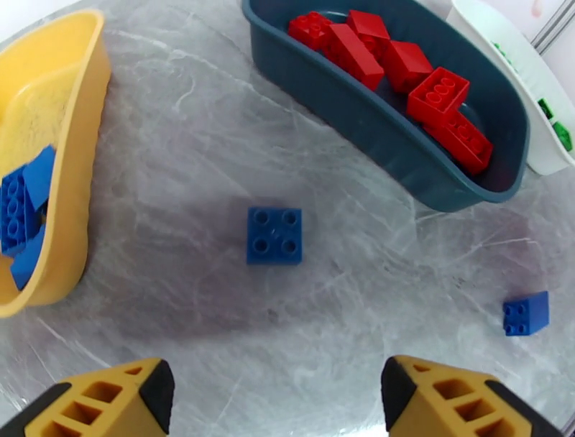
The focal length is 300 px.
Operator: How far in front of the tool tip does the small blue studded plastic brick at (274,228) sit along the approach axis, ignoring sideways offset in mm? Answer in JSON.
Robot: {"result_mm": 96}
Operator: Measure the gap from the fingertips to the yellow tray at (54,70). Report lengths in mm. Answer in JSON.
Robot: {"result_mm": 323}
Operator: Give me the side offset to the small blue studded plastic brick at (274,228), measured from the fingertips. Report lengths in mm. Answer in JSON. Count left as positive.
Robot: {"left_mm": 4}
